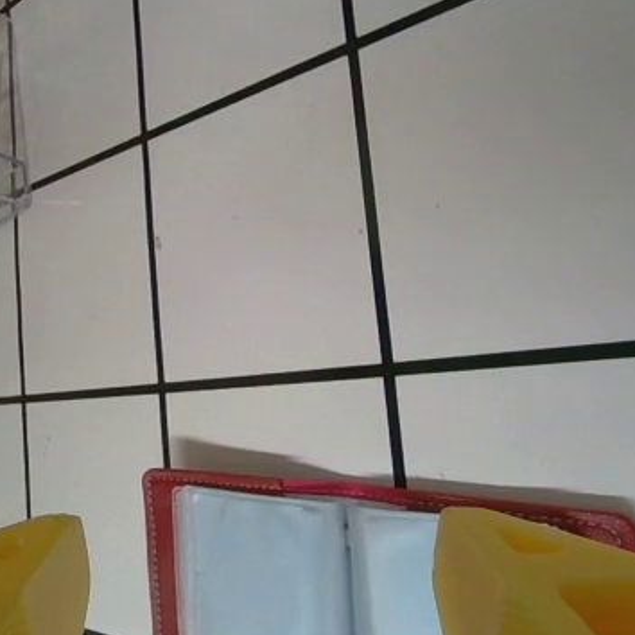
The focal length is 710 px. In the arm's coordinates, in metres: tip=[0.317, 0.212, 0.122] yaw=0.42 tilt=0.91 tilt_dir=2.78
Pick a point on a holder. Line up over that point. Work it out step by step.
Holder: pixel (390, 585)
Going straight down, the gripper lands at: (561, 463)
Error right in the picture ≈ -0.045 m
Error up in the picture ≈ -0.035 m
Picture right, in the arm's axes = (cos(yaw), sin(yaw)) = (cos(0.42), sin(0.42)) = (0.913, 0.408)
Picture up, in the arm's axes = (-sin(yaw), cos(yaw)) = (-0.408, 0.913)
Move = error right × picture right + error up × picture up = -0.045 × (0.913, 0.408) + (-0.035) × (-0.408, 0.913) = (-0.027, -0.050) m
Goal = tip + move = (0.317, 0.212) + (-0.027, -0.050) = (0.290, 0.162) m
Distance to move = √((-0.027)² + (-0.050)²) = 0.057 m
Lined up to begin with (within 0.02 m)? 0.057 ≥ 0.02, so no
